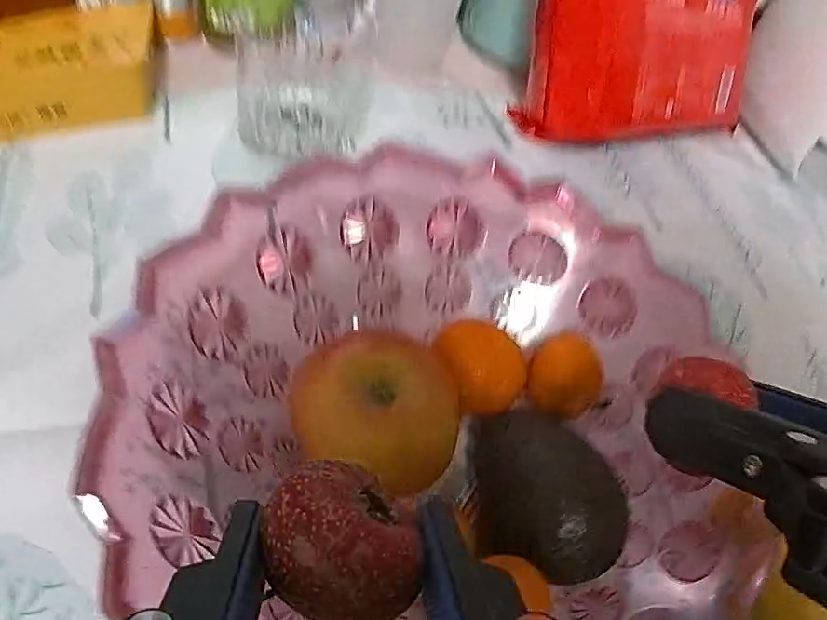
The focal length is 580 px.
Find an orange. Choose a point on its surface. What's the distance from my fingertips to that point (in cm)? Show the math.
Where the fingertips would meet: pixel (332, 524), depth ≈ 13.1 cm
Orange: pixel (488, 368), depth ≈ 23.2 cm
Forward = object depth - fingertip depth = 23.2 - 13.1 = 10.1 cm
Right of the fingertips ≈ 6.5 cm
Down from the fingertips ≈ -3.8 cm
Total distance = √(forward² + right² + down²) = √(10.1² + 6.5² + (-3.8)²) = 12.6 cm
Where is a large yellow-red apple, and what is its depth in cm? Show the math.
Location: (374, 401)
Opposite edges: (296, 370), (455, 441)
Apparent size = √((455 - 296)² + (441 - 370)²) = 174 px
Real size ≈ 6.4 cm
Depth = focal length · real size / apparent size = 580 · 6.4 / 174 = 21.3 cm
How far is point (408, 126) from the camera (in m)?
0.368
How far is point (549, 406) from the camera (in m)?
0.235
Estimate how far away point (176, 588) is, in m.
0.091
